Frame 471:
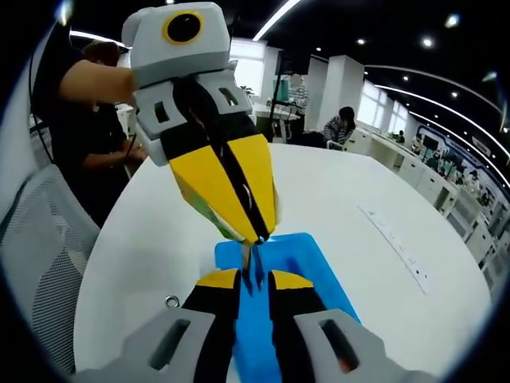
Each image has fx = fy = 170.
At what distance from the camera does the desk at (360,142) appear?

Roughly 258 cm.

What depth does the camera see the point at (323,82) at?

It's about 369 cm away.

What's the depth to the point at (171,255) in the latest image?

Somewhere near 21 cm.

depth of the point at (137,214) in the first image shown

The point at (137,214) in the first image shown sits about 26 cm away.

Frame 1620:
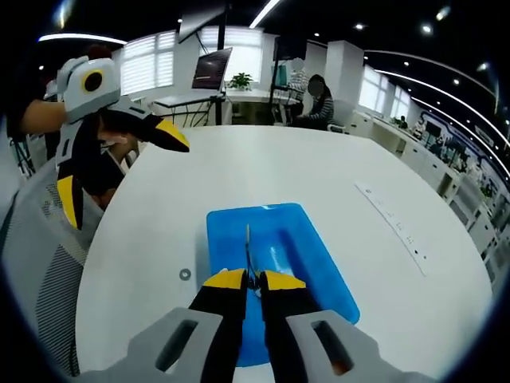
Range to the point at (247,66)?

Maybe 328 cm.

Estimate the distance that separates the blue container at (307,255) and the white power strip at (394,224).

It comes to 26 cm.

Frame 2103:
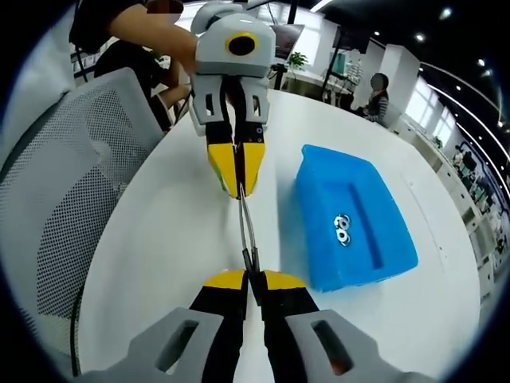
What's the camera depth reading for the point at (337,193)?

The point at (337,193) sits about 23 cm away.

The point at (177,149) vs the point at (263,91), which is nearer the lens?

The point at (263,91) is closest.

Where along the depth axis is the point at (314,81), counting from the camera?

164 cm from the camera.

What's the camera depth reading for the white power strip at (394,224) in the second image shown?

Around 28 cm.

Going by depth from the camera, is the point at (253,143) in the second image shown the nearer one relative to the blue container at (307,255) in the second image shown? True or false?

False.

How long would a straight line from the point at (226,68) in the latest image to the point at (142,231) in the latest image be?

18 cm or so.

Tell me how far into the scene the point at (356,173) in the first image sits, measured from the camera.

The camera is 58 cm from the point at (356,173) in the first image.

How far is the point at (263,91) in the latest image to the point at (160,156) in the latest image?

The distance is about 18 cm.

